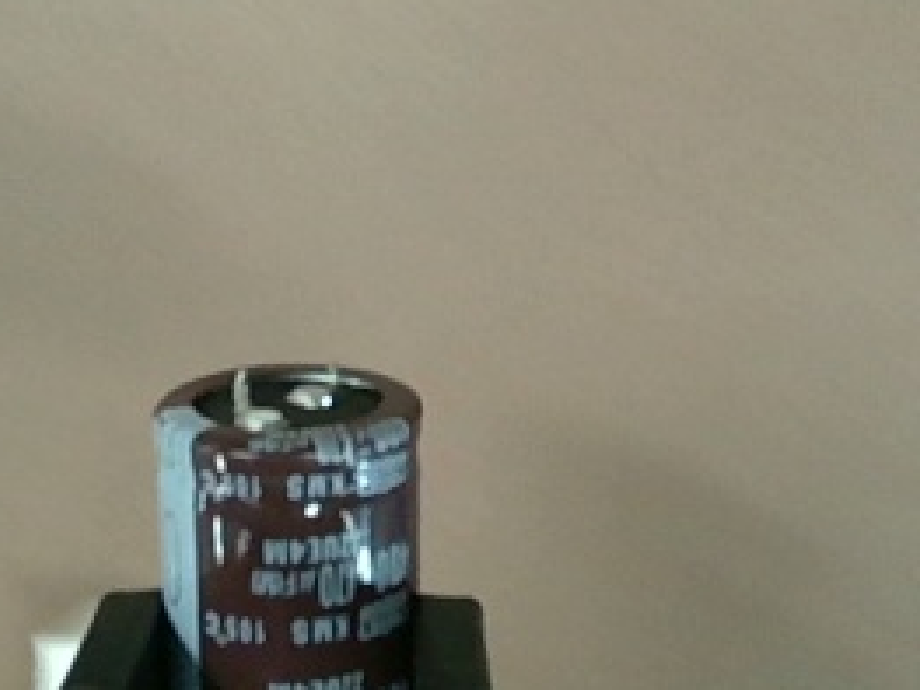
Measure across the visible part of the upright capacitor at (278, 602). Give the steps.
Real size ≈ 2.8 cm
Edge pixels: (166, 602), (414, 602)
Size in pixels = 414 - 166 = 248 px
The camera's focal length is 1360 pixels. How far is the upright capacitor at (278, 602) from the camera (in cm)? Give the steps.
Depth = focal length × real size / size in pixels = 1360 × 2.8 / 248 = 15.4 cm
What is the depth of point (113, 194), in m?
0.30
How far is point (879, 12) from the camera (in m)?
0.27
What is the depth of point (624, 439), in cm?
28.3
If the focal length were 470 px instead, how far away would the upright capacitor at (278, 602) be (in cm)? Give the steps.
Depth = focal length × real size / size in pixels = 470 × 2.8 / 248 = 5.3 cm
